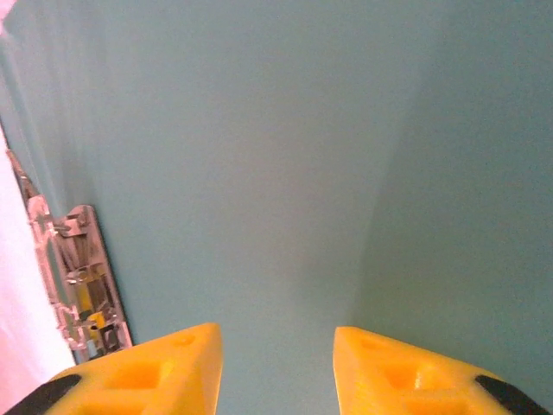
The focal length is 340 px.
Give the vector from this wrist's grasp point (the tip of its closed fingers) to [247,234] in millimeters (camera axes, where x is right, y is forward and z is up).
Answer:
(-10, 16, 28)

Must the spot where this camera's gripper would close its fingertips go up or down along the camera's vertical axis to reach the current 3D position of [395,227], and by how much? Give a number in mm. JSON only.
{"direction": "up", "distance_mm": 32}

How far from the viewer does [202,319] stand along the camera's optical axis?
0.426 feet

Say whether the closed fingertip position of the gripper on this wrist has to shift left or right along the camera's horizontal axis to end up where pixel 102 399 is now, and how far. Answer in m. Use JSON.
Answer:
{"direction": "left", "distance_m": 0.030}

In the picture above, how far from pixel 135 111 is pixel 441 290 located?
4.72 inches

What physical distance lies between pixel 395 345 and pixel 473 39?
0.067 m

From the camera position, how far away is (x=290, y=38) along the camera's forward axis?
89 mm

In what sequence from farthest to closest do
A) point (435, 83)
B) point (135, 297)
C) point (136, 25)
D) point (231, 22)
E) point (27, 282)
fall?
point (27, 282)
point (135, 297)
point (136, 25)
point (231, 22)
point (435, 83)

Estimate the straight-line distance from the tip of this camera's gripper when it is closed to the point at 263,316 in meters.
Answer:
0.020

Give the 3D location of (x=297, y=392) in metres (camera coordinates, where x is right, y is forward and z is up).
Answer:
(0.007, 0.110, -0.059)

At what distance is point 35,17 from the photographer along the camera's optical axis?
15.8 cm

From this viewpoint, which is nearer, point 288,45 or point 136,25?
point 288,45

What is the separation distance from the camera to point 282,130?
0.313 ft

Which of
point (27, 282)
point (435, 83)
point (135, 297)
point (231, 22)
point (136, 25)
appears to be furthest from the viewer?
point (27, 282)

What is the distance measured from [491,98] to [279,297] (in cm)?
7.6

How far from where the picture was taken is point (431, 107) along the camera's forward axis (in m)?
0.074

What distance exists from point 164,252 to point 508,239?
114 millimetres

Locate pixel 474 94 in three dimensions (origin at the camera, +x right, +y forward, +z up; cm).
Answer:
(4.1, 6.9, 2.4)

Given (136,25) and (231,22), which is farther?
(136,25)

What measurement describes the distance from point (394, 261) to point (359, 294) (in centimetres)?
1.4

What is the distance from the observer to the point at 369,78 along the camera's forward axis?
0.080 meters

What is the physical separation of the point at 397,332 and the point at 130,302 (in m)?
0.121

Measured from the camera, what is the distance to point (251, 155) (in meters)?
0.103

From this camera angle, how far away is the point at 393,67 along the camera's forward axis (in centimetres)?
7.7

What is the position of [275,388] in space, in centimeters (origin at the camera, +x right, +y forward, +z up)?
(0.0, 11.5, -6.1)

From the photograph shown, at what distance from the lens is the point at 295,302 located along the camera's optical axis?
10.4cm

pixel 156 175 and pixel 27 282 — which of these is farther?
pixel 27 282
